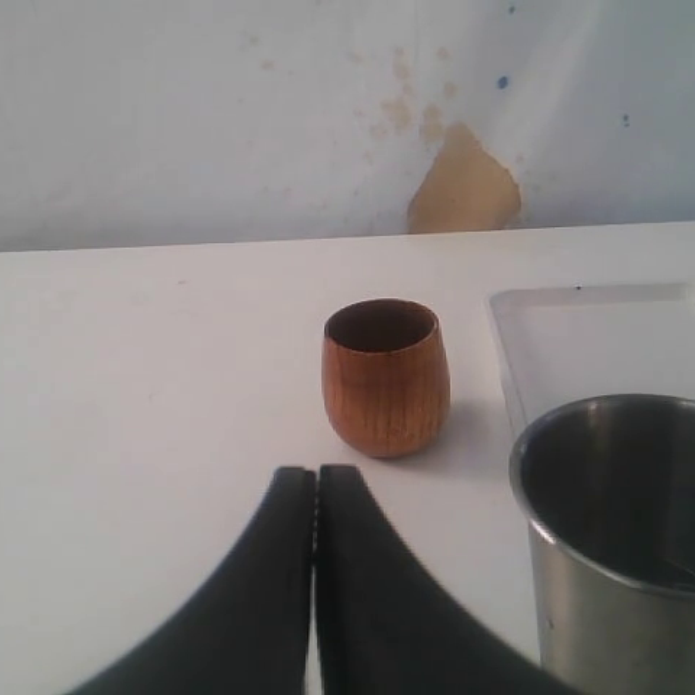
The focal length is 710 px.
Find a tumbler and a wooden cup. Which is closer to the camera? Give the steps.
Tumbler: pixel (653, 536), depth ≈ 28.1 cm
Wooden cup: pixel (384, 375), depth ≈ 38.2 cm
Depths: 28.1 < 38.2
Answer: tumbler
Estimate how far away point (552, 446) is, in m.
0.259
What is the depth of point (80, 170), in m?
0.782
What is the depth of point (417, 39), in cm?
66.6
